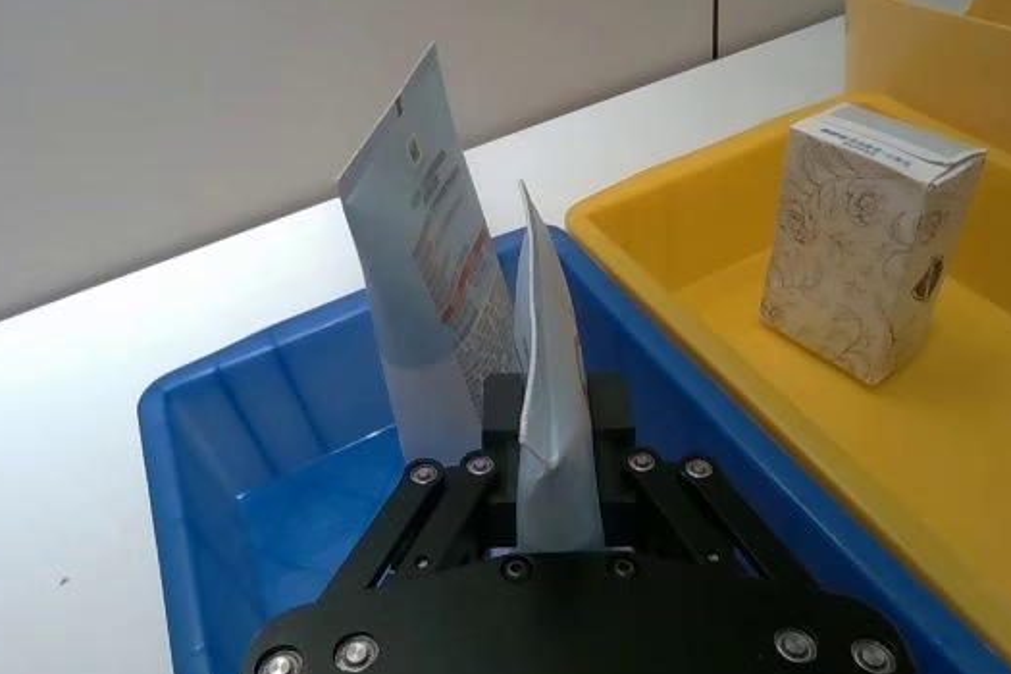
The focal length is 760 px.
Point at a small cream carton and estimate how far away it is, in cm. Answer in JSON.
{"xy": [877, 195], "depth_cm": 27.2}
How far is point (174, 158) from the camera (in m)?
0.429
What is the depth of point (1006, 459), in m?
0.286
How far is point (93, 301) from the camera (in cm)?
42.3
